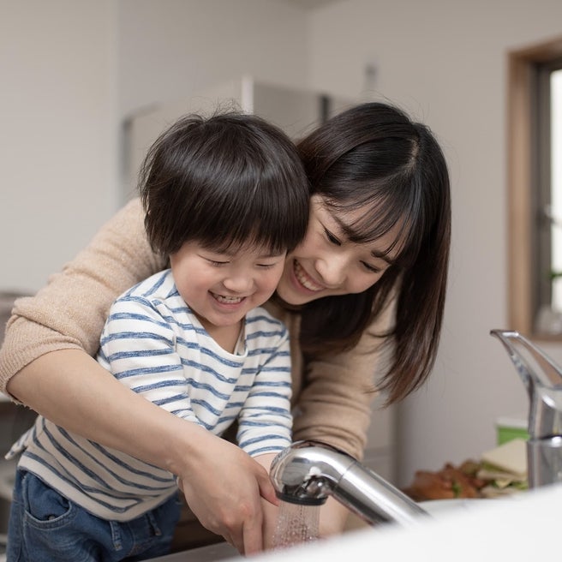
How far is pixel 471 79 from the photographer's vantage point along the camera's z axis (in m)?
3.14

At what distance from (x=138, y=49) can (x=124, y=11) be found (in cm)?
17

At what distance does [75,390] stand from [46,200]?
243 centimetres

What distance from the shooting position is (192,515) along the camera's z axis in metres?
1.48

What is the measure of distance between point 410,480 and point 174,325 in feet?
8.79

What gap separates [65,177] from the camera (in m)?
3.09

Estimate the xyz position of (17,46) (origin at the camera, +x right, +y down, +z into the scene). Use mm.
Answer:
(-1056, -939, 2953)

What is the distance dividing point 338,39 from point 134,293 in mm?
3179

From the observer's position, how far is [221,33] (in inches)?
141

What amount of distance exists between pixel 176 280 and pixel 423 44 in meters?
2.81

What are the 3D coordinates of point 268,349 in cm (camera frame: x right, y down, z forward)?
(-2, 9, 97)

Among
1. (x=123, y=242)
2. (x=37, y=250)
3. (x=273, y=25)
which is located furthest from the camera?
(x=273, y=25)

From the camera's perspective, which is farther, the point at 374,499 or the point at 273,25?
the point at 273,25

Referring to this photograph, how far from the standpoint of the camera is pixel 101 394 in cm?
74

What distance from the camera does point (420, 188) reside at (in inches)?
36.8

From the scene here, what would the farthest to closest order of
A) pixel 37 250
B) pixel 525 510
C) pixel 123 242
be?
pixel 37 250 > pixel 123 242 > pixel 525 510

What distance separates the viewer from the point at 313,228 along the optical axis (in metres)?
0.89

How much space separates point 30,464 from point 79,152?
92.8 inches

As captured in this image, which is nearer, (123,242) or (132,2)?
(123,242)

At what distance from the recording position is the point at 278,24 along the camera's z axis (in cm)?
379

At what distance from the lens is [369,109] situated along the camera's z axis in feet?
3.17

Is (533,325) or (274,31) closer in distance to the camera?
(533,325)

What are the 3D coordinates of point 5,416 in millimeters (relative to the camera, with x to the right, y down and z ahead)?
(-973, 479, 2602)
